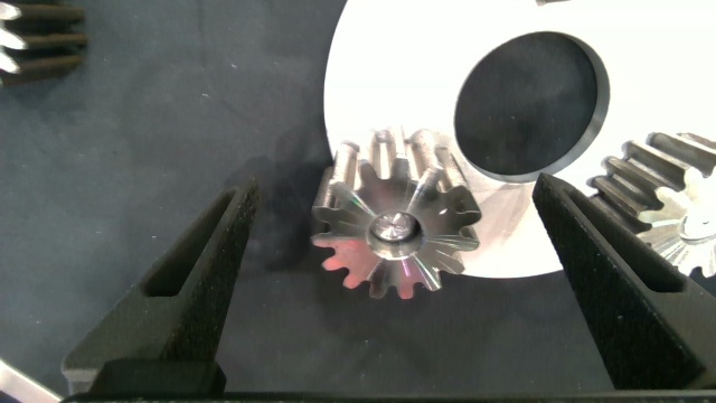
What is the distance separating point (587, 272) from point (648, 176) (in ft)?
0.14

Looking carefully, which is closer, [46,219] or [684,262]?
[684,262]

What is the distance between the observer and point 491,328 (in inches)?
6.94

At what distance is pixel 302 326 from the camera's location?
181 mm

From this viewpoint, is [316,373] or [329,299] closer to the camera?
[329,299]

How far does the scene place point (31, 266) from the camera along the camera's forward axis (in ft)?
0.56

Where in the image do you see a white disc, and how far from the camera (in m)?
(380, 77), 0.120 m

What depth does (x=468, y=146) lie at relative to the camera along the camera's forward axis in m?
0.13

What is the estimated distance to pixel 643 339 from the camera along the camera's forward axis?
75mm

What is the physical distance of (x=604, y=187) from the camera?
125 mm

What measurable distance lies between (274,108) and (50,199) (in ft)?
0.36

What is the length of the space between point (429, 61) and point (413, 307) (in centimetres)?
11.0

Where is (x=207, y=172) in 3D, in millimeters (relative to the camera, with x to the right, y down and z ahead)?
(-62, -12, 145)

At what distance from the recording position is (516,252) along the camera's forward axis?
0.485ft

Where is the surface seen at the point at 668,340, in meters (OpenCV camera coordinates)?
(0.058, 0.026, 0.068)

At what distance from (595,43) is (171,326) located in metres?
0.14

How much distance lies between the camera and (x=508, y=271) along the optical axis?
0.15 metres

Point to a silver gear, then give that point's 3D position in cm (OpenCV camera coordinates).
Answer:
(394,228), at (0.9, 0.8, 10.9)

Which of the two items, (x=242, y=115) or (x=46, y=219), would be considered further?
(x=46, y=219)
